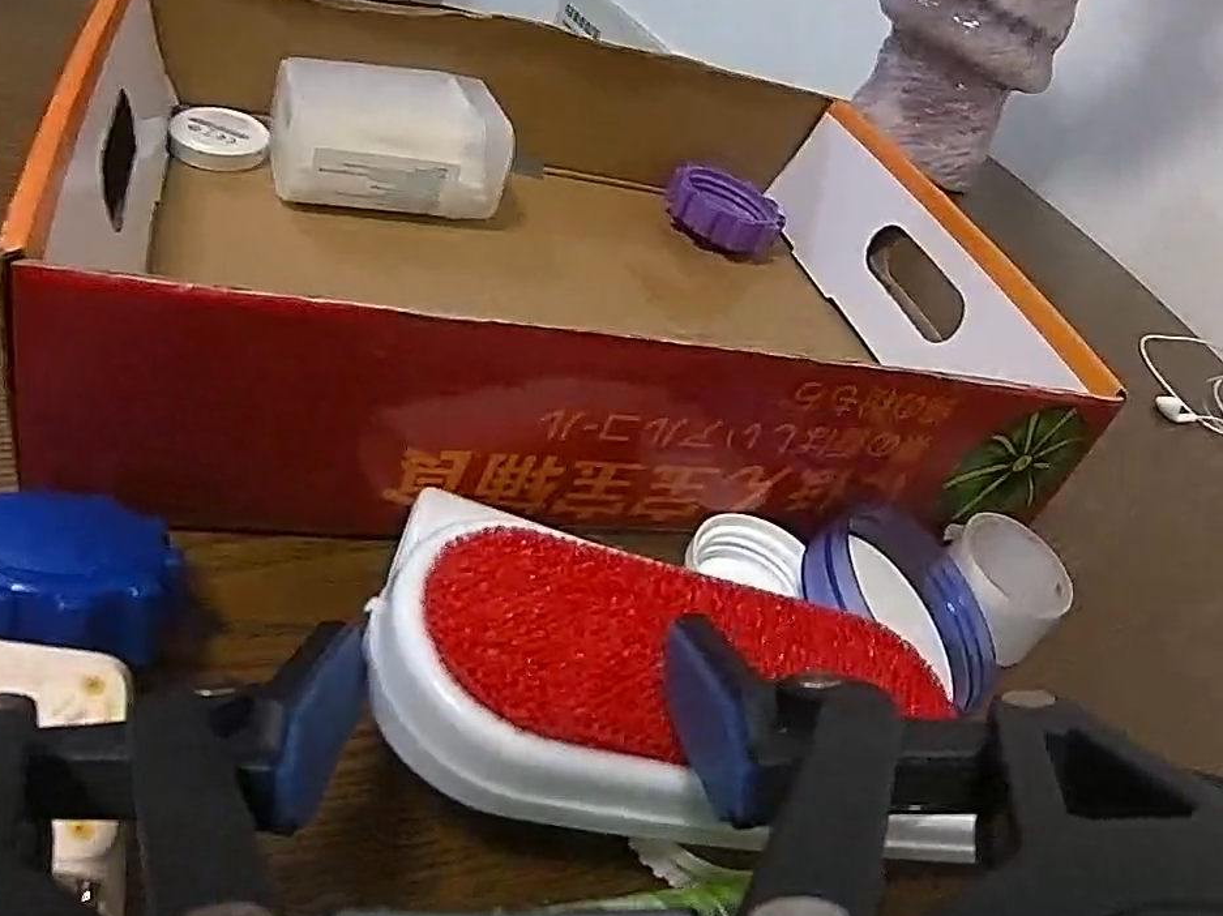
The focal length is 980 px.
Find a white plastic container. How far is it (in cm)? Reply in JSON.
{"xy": [410, 141], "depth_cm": 34.2}
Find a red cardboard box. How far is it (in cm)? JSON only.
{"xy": [222, 352], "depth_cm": 18.9}
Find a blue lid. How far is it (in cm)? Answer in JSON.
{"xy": [26, 565], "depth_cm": 16.2}
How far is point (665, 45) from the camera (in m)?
1.283
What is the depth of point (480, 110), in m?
0.366
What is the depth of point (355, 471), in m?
0.220
